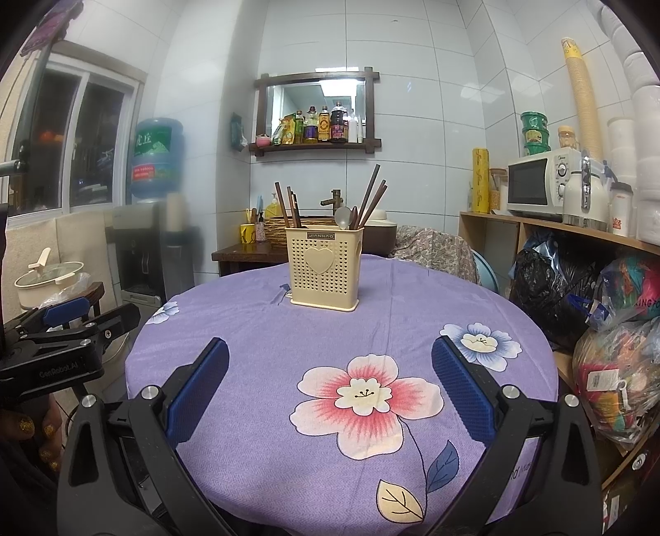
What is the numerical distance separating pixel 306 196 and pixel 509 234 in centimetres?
115.8

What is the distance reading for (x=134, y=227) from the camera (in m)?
0.857

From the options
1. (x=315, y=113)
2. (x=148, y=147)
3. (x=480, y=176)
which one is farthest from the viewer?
(x=315, y=113)

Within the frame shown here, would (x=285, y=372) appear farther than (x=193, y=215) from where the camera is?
No

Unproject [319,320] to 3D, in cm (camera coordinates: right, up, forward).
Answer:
(-2.0, -9.4, 43.8)

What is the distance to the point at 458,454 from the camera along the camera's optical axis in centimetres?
15.7

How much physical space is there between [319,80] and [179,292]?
4.722ft

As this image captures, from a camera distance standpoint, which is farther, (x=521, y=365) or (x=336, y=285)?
(x=336, y=285)

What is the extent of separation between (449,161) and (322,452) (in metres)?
1.549

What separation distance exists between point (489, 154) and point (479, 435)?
65.04 inches

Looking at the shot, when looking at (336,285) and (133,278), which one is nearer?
(336,285)

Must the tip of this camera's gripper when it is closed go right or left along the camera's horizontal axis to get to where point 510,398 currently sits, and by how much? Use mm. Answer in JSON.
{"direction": "right", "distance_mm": 57}

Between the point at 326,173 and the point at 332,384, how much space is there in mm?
1314

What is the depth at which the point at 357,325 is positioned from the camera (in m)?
0.416

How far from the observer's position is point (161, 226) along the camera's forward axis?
893 millimetres

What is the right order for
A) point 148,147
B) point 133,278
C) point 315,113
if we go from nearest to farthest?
point 148,147
point 133,278
point 315,113

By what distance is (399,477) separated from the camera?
145 millimetres

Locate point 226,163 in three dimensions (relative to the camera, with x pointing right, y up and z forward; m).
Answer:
(-0.529, 0.528, 1.138)

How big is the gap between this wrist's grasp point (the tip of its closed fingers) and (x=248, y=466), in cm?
14.9

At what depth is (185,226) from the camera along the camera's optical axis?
0.962 m

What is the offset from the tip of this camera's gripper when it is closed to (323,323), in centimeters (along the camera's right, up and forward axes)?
(-1.2, -6.1, 29.8)

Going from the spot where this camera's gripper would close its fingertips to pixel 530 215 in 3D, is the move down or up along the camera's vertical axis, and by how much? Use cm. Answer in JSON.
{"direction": "up", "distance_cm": 24.9}

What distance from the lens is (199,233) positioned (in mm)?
1124

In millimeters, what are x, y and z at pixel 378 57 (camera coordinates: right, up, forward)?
(303, 1327, 1180)

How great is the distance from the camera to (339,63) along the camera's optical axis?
1.218 metres

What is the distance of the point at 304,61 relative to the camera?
4.051 ft

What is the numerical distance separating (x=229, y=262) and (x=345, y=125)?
3.072ft
